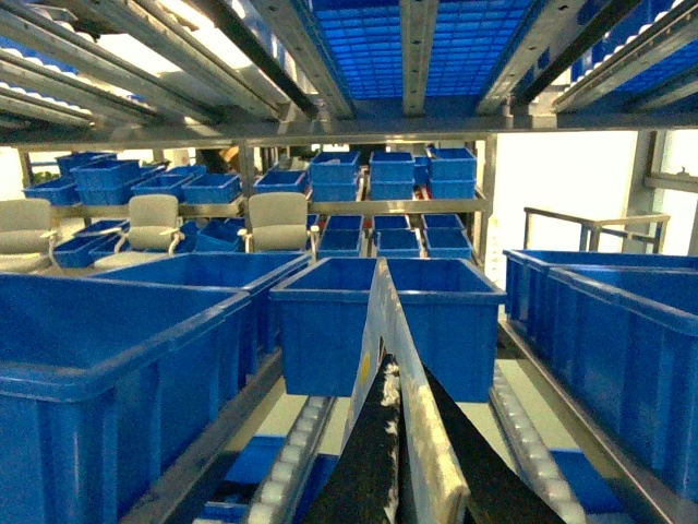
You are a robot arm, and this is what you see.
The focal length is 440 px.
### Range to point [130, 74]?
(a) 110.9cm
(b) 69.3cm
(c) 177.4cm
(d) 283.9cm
b

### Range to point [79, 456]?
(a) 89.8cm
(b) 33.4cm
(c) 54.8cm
b

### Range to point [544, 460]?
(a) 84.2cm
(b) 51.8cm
b

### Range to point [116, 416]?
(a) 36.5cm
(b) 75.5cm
a

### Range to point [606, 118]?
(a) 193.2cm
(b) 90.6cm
b

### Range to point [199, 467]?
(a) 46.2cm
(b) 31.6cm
a

